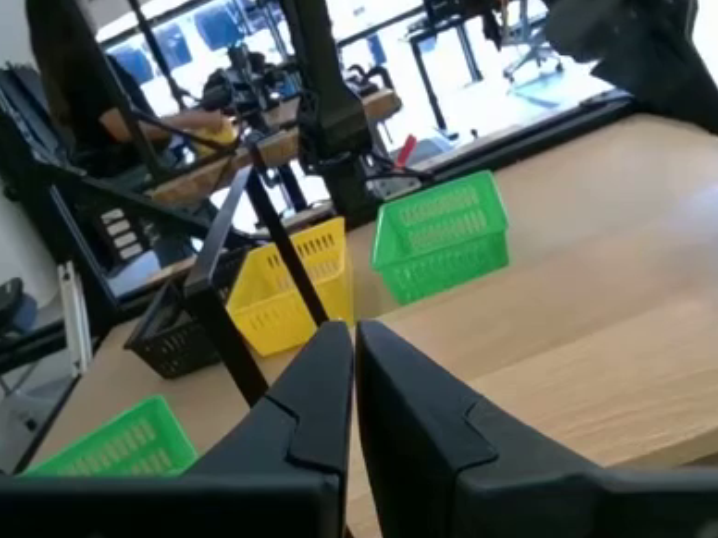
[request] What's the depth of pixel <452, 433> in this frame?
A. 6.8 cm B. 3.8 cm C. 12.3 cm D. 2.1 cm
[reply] A. 6.8 cm
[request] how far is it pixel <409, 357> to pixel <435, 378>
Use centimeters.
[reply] 0.8 cm.
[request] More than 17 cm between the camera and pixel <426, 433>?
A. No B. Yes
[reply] A. No
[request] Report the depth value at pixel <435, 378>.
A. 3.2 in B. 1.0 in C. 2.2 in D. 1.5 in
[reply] A. 3.2 in
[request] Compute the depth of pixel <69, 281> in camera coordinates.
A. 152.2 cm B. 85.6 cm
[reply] B. 85.6 cm
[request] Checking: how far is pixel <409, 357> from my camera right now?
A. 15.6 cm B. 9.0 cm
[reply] B. 9.0 cm
